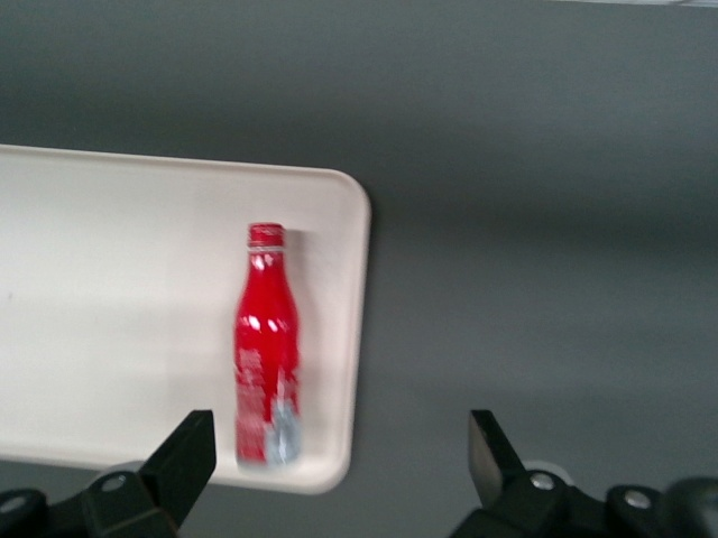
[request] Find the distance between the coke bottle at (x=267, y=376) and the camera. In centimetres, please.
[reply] 33.2 cm or so.
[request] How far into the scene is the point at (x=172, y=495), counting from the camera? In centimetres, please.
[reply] About 11.0 cm.
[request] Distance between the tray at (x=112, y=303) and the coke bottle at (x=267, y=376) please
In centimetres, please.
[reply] About 16.1 cm apart.
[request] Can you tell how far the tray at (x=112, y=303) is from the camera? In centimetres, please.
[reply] About 37.6 cm from the camera.
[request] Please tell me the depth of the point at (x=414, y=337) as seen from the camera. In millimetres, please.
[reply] The depth is 366 mm.
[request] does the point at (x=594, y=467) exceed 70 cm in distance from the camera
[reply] no
